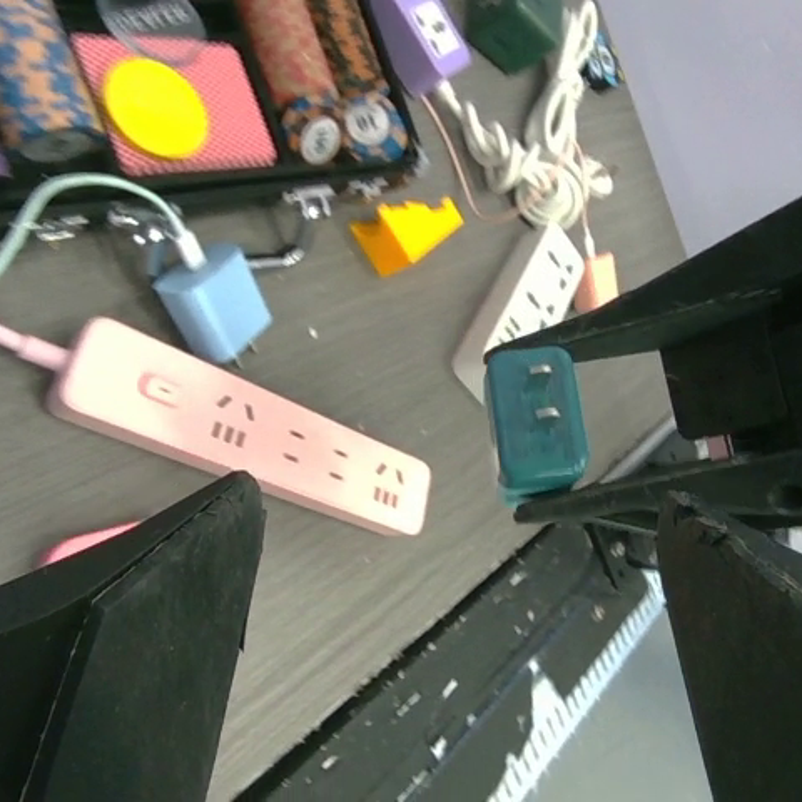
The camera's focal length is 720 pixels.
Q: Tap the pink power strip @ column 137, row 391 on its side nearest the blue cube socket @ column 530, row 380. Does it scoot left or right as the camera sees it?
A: Left
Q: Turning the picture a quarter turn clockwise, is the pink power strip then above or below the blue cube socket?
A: Above
